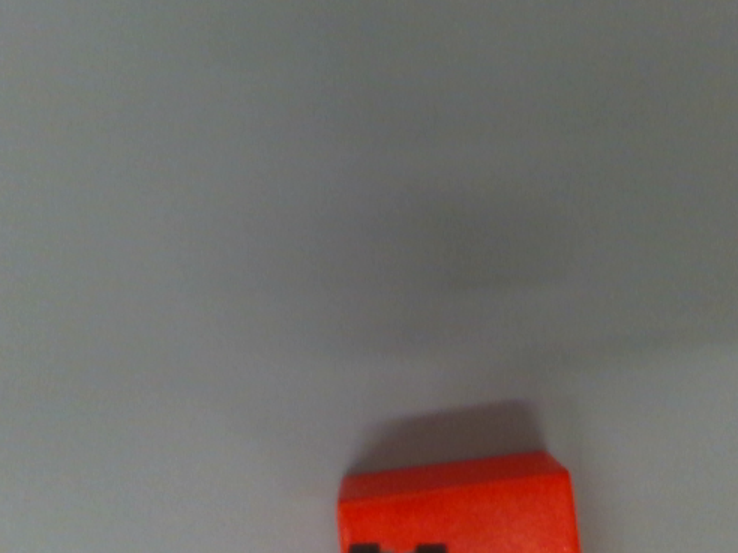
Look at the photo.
Operator: Estimate how far the surface at 360,189 lies from the red block seen at 479,525 in the physical scene. (Unit: mm) Answer in a sentence.
Robot: A straight line from the red block seen at 479,525 to the surface at 360,189 would be 72 mm long.
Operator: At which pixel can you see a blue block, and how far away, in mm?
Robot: I can't see the blue block here.
